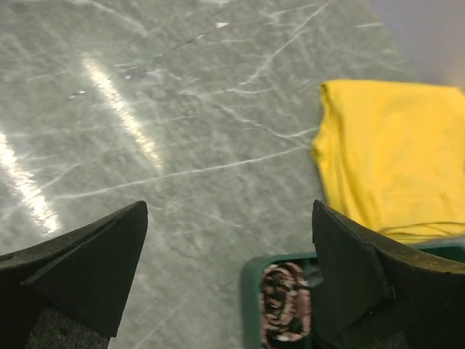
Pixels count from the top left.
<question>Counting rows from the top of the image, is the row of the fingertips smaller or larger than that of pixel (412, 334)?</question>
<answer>smaller</answer>
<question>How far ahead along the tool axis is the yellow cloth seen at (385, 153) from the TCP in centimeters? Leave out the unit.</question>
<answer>22.1</answer>
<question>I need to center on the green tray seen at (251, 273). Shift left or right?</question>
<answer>right</answer>
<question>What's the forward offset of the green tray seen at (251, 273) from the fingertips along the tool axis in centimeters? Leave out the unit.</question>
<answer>3.4</answer>
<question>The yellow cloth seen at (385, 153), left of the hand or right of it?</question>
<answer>right</answer>
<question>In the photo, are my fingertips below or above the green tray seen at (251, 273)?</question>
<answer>above</answer>
